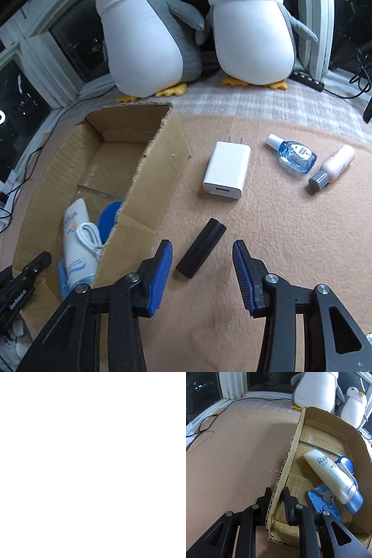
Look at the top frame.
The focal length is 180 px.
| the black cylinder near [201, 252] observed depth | 0.132 m |
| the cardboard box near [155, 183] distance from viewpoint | 0.138 m |
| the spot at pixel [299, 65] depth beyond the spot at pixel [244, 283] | 0.148 m |
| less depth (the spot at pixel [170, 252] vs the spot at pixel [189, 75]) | The spot at pixel [170, 252] |
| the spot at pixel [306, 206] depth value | 0.133 m |
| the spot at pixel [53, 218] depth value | 0.196 m |
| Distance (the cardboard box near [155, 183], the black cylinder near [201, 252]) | 0.065 m |
